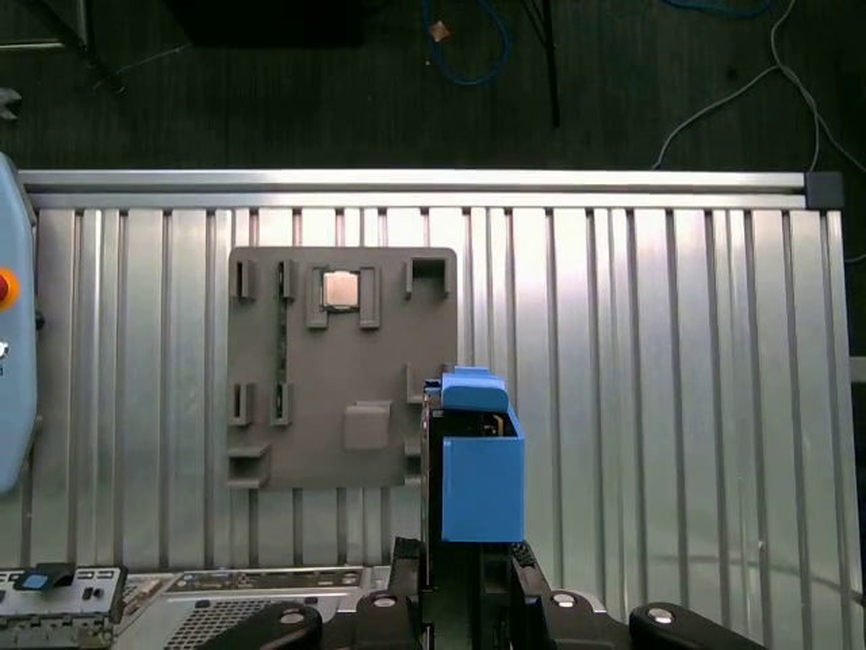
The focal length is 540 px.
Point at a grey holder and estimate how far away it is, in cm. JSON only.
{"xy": [341, 332], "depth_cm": 48.4}
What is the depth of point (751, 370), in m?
0.511
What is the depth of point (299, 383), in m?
0.479
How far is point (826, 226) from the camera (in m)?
0.525
